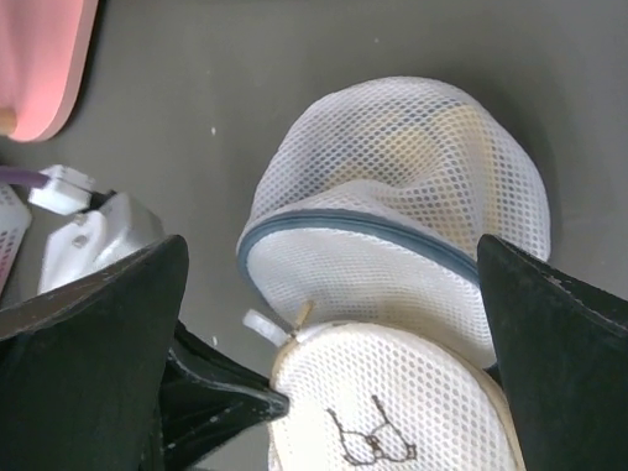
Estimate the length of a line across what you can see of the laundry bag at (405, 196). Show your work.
Real size ≈ 14.2 cm
Edge pixels: (377, 321), (432, 80)
Apparent size = √((432 - 377)² + (321 - 80)²) = 247 px
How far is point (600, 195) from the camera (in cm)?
27.3
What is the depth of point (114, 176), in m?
0.493
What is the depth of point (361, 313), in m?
0.288
